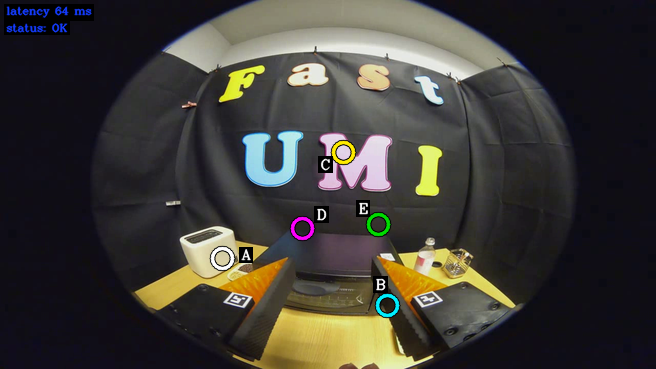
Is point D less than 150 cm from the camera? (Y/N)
Y

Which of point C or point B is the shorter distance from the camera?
point B

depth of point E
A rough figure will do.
80 cm

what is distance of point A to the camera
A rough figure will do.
44 cm

